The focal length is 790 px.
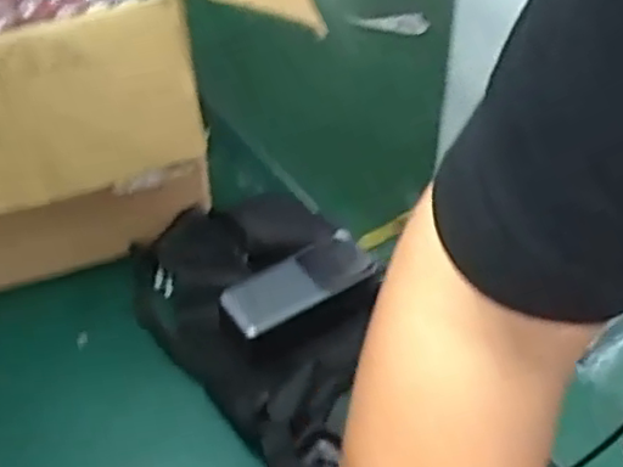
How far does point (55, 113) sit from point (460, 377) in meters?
0.38

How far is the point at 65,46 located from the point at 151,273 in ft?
0.80

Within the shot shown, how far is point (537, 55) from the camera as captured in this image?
0.891 feet

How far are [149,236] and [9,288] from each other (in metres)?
0.13

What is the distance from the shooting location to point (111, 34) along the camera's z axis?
546mm

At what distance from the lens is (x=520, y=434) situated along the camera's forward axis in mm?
299

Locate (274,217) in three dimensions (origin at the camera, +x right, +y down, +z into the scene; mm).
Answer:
(-35, -15, 727)

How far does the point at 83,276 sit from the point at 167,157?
0.17 meters

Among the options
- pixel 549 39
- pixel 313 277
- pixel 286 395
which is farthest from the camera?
pixel 313 277

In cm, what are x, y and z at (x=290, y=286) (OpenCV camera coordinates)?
(-1.8, 4.4, 65.0)

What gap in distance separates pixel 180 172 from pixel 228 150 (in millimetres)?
164

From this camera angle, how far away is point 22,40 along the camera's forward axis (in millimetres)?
527

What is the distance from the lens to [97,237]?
69.0 centimetres

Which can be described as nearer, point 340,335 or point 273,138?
point 340,335

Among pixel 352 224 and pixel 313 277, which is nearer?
pixel 313 277

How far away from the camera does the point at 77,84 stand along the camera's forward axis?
55.3 cm

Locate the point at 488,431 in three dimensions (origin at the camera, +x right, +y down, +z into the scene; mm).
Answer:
(66, 74, 297)

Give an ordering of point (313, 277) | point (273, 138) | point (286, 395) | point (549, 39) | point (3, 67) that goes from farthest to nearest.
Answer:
point (273, 138) → point (313, 277) → point (286, 395) → point (3, 67) → point (549, 39)

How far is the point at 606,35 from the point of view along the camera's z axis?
0.24 m

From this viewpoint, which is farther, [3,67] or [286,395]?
[286,395]

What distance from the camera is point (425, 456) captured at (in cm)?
29.7

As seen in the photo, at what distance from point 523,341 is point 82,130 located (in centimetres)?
39.1

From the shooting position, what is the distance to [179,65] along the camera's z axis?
0.58 metres
